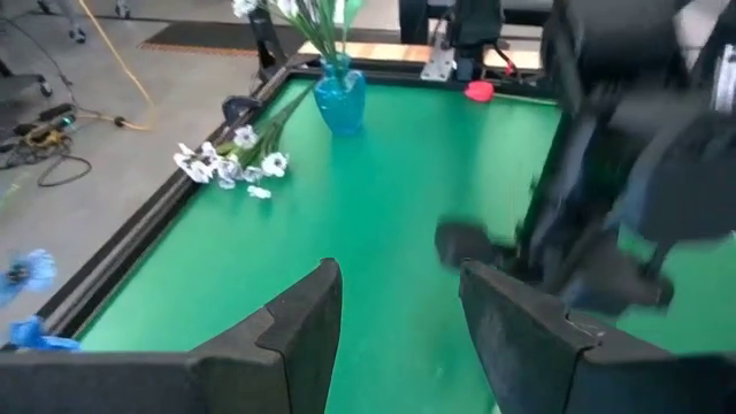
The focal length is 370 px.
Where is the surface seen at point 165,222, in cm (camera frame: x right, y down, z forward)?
(-29.3, 1.7, 52.7)

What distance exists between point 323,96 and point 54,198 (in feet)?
6.645

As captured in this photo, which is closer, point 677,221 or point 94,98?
point 677,221

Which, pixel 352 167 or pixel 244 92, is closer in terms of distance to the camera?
pixel 352 167

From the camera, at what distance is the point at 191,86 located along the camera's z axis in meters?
2.537

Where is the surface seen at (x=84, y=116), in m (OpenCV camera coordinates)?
(-1.855, -0.607, 2.382)

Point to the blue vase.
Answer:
[339,98]

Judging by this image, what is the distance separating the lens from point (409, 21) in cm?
93.7

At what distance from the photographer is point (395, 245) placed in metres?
0.469

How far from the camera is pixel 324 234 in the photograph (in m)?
0.493

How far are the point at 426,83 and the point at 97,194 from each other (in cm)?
190.4

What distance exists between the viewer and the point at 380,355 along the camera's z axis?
377 millimetres

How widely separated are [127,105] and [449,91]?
2.524 m

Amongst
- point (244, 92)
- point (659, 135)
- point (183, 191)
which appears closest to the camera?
point (659, 135)

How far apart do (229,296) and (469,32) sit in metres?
0.531

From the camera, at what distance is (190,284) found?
459mm

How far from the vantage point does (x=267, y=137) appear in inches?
24.56

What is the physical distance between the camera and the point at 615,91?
23.0 centimetres
